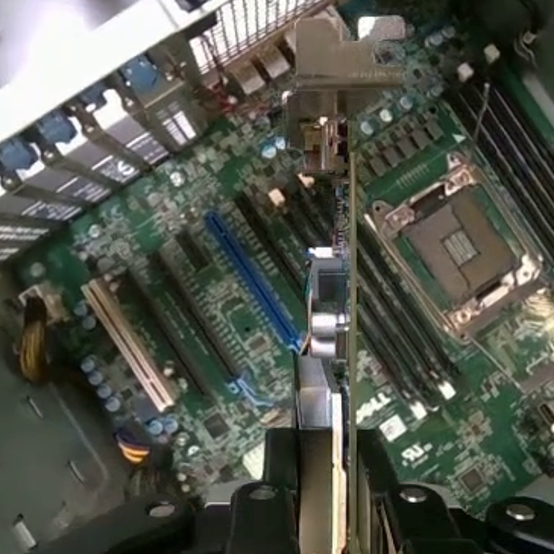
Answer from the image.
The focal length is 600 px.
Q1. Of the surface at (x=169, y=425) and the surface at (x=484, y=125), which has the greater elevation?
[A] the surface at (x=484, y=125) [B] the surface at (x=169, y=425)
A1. B

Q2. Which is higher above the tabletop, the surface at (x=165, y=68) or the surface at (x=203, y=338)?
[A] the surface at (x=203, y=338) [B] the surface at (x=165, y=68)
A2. B

